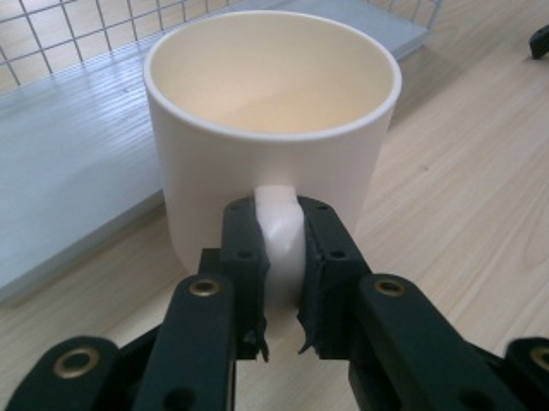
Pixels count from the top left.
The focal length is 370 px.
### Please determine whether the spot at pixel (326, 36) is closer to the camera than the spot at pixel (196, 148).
no

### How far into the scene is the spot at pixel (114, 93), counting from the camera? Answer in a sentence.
The spot at pixel (114, 93) sits about 260 mm away.

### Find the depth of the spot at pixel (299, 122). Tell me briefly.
Somewhere near 199 mm.

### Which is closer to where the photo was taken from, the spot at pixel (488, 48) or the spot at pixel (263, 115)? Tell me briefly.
The spot at pixel (263, 115), it seems.

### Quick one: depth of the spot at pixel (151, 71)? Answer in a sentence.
That's 118 mm.

